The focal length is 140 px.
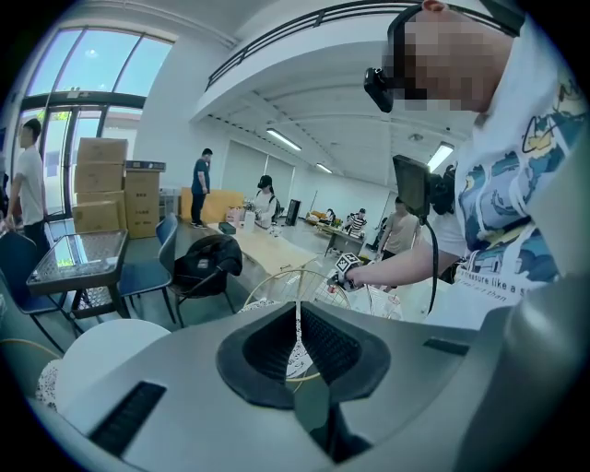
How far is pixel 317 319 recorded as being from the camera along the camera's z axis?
8.4cm

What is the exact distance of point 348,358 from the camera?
57mm

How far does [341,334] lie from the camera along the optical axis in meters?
0.07

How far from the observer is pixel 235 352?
49 mm

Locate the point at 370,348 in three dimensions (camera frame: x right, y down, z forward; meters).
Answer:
(0.035, 0.053, 0.050)

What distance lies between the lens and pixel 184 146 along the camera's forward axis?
242.7cm

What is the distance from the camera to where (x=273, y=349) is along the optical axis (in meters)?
0.07

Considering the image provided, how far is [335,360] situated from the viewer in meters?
0.07

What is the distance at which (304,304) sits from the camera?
99 mm

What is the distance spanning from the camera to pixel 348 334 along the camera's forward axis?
6.2 cm
